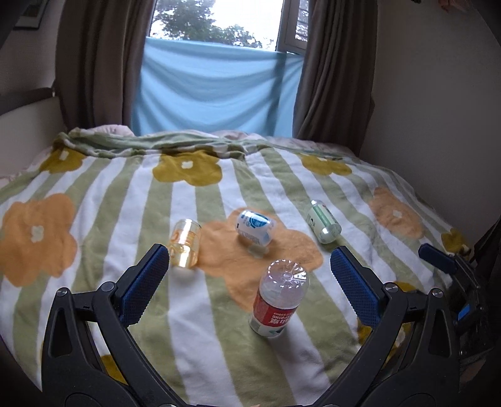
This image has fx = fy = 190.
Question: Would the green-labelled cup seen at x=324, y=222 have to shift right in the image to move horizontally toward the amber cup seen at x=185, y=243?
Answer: No.

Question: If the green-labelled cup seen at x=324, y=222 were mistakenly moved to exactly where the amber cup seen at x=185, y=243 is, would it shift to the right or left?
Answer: Left.

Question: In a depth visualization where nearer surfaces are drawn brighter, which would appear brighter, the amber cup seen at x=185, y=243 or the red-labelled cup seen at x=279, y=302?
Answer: The red-labelled cup.

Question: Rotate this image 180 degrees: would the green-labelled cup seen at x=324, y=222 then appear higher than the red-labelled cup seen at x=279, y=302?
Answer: No.

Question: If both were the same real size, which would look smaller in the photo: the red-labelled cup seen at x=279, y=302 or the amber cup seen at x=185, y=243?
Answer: The amber cup.

